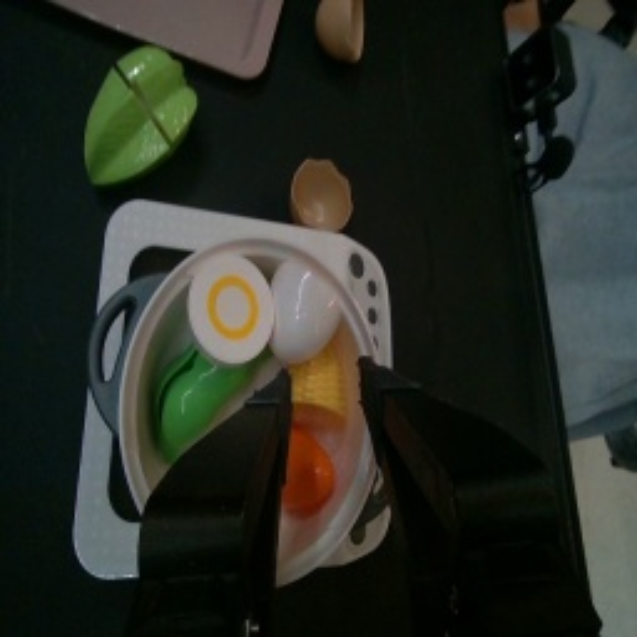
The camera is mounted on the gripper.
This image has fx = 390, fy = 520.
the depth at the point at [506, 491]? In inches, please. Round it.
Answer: 3 in from the camera.
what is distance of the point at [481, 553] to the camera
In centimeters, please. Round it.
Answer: Its depth is about 7 cm.
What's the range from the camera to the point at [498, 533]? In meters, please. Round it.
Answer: Around 0.07 m.
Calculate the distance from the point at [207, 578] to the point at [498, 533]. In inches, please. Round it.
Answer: Approximately 2 in.
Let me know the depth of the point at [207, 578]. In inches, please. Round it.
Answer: Roughly 3 in from the viewpoint.
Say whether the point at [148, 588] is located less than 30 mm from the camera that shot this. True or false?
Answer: False.
